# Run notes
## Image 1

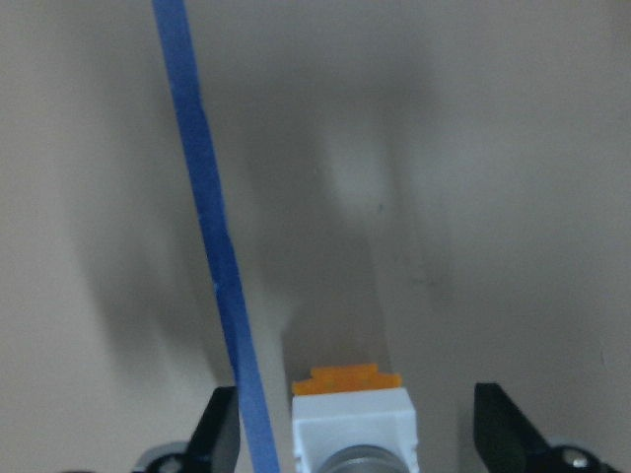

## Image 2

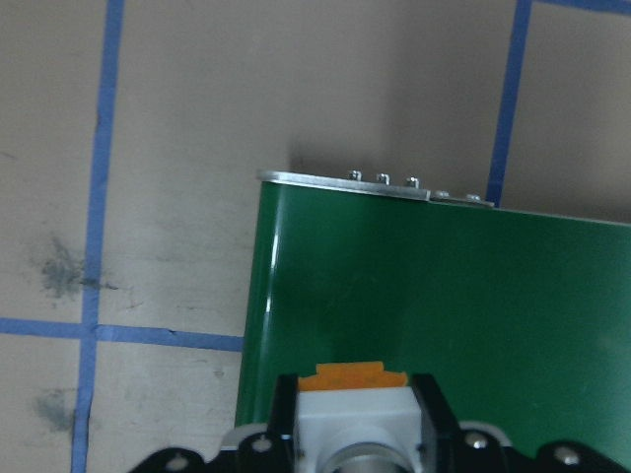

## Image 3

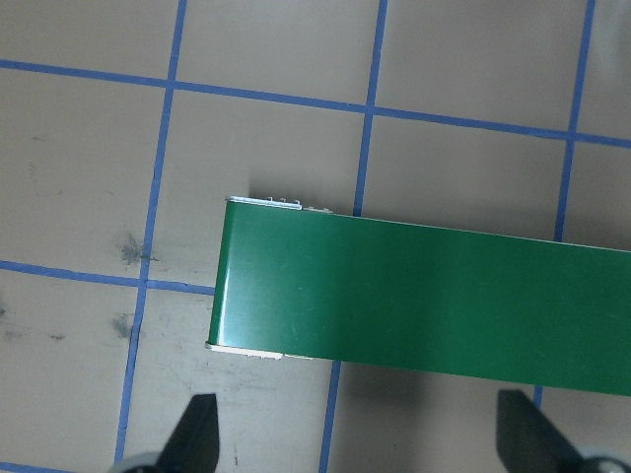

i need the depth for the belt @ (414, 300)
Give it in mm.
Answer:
471
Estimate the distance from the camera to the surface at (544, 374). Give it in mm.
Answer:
467
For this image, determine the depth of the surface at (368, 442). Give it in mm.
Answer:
539
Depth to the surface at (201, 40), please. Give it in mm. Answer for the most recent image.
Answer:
548
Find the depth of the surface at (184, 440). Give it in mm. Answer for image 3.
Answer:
115
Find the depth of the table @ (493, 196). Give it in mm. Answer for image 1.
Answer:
156
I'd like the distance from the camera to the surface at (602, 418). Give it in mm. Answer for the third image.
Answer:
540
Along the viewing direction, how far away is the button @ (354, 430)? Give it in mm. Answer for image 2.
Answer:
130
